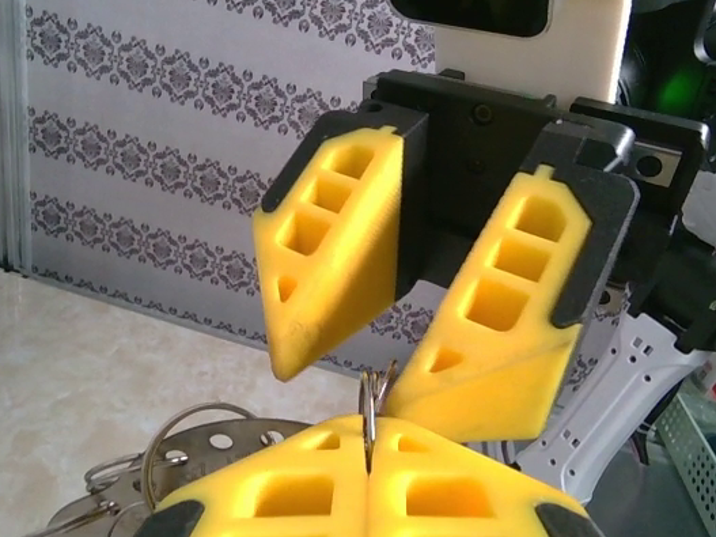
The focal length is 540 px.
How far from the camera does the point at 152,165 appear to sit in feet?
2.52

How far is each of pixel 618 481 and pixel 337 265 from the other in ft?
2.58

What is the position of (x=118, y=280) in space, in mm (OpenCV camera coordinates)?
(-388, 19, 871)

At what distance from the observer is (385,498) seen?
0.07m

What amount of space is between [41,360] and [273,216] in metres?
0.68

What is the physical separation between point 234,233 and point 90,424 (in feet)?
1.05

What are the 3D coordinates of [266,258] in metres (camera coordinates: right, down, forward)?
(-0.021, -0.002, 0.123)

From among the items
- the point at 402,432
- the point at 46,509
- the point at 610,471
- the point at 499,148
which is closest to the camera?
the point at 402,432

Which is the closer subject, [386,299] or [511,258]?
[511,258]

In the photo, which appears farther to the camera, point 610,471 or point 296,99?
point 610,471

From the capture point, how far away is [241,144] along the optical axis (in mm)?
735

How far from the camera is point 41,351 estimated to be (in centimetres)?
69.1

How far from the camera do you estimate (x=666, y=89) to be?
0.702 feet

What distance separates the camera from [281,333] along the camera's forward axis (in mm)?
114

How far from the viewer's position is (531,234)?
0.12m

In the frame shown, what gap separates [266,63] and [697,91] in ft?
1.86

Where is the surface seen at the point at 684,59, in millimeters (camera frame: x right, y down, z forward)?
(130, -83, 206)

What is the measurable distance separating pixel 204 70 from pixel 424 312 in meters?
0.46

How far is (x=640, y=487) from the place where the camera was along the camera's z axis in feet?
2.46

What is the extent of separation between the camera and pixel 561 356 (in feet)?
0.33

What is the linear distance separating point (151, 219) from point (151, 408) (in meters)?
0.29

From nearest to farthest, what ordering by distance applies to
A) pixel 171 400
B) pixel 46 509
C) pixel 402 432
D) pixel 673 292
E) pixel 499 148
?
pixel 402 432, pixel 499 148, pixel 673 292, pixel 46 509, pixel 171 400

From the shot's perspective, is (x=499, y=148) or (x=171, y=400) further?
(x=171, y=400)
